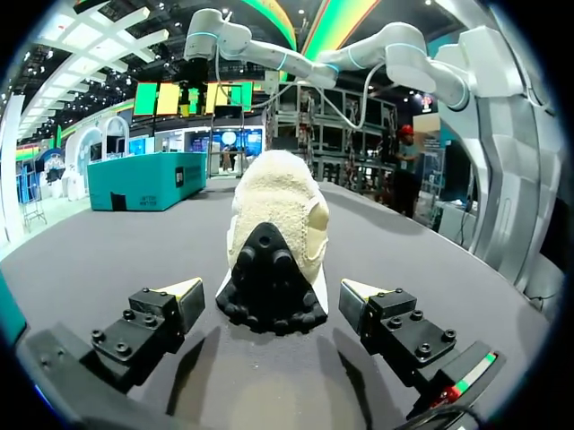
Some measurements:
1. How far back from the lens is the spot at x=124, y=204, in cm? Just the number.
36.7
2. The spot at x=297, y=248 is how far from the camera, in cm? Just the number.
10.6
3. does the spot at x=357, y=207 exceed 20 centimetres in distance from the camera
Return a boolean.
true
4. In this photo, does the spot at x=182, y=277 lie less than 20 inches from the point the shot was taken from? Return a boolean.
true
